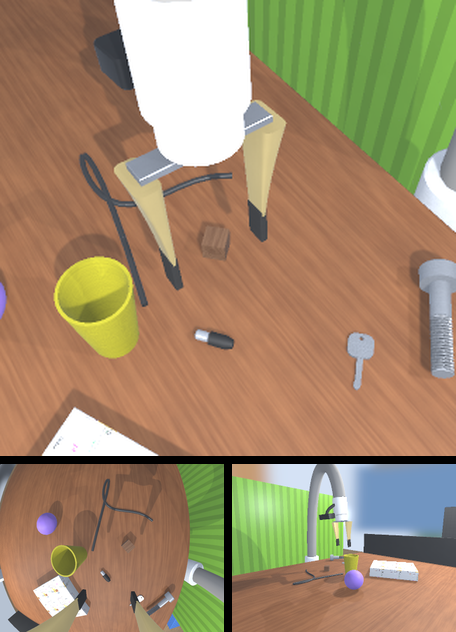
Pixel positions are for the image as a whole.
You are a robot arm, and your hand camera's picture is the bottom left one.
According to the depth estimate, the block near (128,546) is 219 mm from the camera.
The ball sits 182 mm from the camera.
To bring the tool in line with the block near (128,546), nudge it right.
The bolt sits 219 mm from the gripper's fingertips.
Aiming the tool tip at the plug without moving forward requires 16 mm to the left and 0 mm up.
